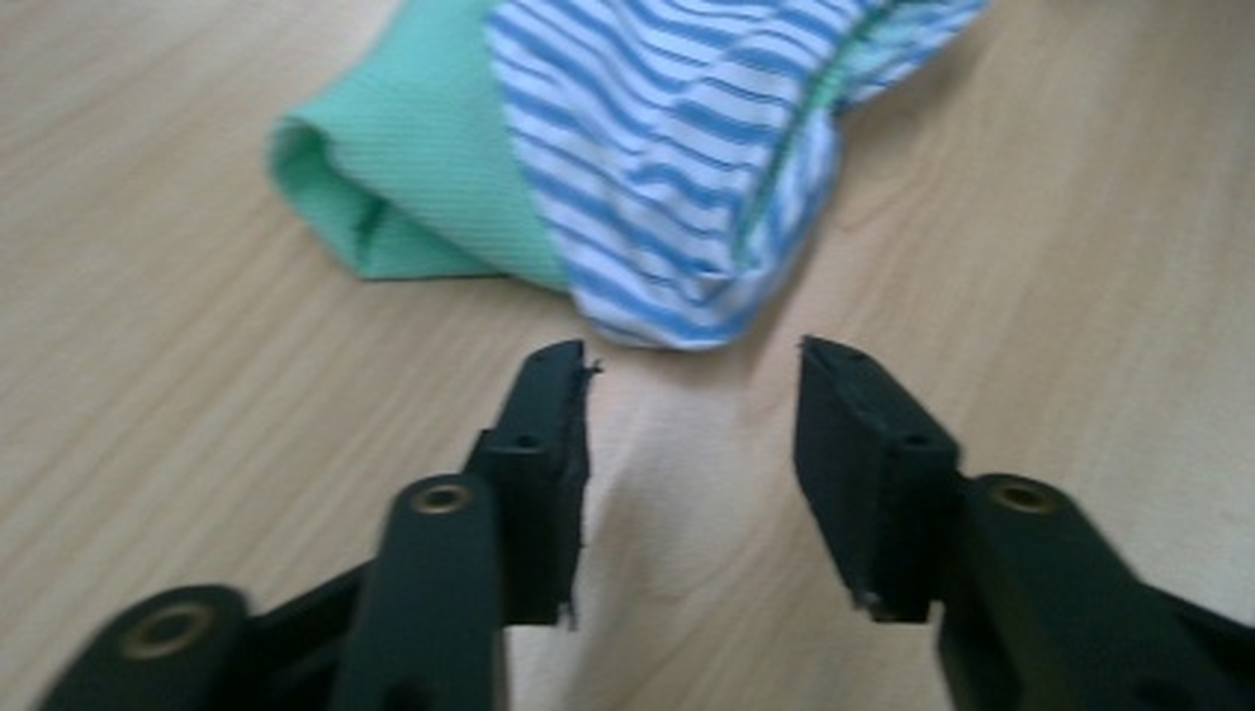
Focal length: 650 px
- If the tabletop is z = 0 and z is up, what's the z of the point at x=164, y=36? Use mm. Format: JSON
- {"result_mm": 0}
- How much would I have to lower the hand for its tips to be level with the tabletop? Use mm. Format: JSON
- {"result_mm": 31}
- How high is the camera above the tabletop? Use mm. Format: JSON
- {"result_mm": 138}
